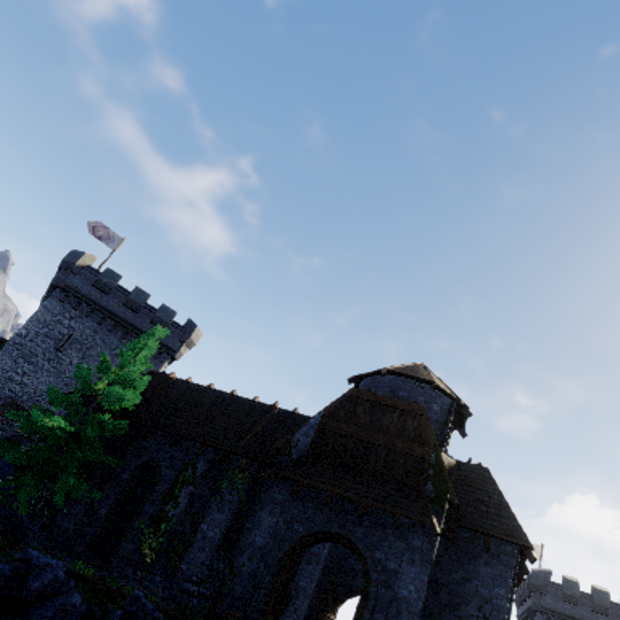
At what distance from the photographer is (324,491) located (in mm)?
18726

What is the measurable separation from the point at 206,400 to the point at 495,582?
50.2 feet

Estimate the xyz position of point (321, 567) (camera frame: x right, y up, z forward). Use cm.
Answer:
(77, -1246, 2557)

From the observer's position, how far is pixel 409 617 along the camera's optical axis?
15860 mm

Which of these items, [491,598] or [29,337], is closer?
[491,598]

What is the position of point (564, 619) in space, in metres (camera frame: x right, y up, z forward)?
(22.22, -26.90, 42.86)

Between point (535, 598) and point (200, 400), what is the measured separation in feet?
123

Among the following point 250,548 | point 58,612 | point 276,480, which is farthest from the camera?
point 276,480

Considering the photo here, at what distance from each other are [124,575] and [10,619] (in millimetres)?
7607

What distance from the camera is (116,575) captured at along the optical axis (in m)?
21.3

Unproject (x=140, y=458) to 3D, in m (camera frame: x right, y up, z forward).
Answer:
(-7.15, -6.52, 24.35)

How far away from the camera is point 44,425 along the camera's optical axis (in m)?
21.5

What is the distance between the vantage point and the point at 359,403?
20.5 meters

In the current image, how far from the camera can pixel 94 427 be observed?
23.1 metres

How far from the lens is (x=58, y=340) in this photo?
41.4 meters

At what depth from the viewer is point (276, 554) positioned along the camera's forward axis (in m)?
17.8

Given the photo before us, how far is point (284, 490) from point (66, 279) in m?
30.3

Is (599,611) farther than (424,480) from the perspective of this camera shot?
Yes

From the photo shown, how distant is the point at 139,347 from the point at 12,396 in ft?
65.3

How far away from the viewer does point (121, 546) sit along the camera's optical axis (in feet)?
72.8

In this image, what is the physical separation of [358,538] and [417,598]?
2556 mm

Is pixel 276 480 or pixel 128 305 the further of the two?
pixel 128 305

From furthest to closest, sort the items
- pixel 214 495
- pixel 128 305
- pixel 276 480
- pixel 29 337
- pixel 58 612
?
pixel 128 305, pixel 29 337, pixel 214 495, pixel 276 480, pixel 58 612
